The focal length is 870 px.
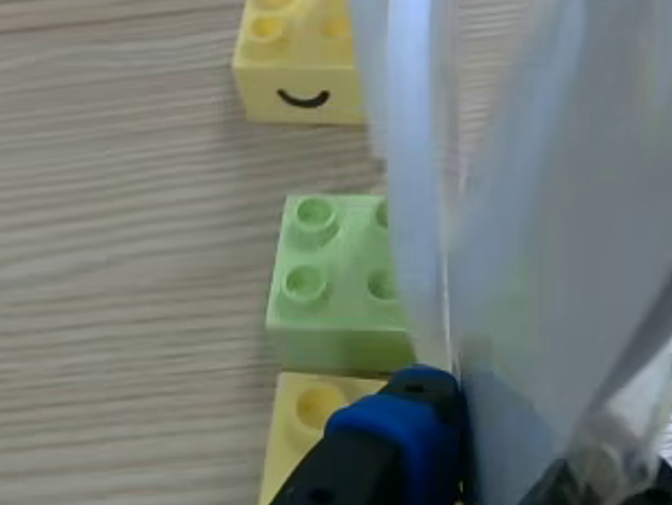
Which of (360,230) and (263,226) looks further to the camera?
(263,226)

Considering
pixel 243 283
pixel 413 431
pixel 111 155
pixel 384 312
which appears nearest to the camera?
pixel 413 431

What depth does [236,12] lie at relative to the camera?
0.253m

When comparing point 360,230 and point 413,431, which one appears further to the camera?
point 360,230

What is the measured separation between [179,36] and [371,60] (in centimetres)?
6.3

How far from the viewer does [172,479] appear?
0.184m

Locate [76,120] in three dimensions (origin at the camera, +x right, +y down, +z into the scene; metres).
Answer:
(-0.068, -0.034, 0.239)

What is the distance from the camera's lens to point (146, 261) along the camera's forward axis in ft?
0.701

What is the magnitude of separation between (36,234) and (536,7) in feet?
0.465

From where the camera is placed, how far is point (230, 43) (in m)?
0.247

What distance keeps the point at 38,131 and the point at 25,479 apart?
0.313ft

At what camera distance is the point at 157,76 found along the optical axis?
0.244 m

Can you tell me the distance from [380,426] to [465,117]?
0.113 metres

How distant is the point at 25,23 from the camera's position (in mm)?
260

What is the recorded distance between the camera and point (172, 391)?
195mm

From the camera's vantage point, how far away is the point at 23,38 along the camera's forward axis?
0.843 feet

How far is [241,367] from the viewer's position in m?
0.196

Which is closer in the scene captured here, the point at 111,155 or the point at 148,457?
the point at 148,457

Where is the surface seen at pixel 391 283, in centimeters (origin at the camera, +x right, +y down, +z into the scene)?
(1.1, 0.7, 17.8)

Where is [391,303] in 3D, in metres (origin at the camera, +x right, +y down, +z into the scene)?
(0.011, 0.011, 0.176)

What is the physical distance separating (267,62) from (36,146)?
0.219 ft

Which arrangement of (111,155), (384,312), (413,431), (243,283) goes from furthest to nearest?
(111,155) → (243,283) → (384,312) → (413,431)
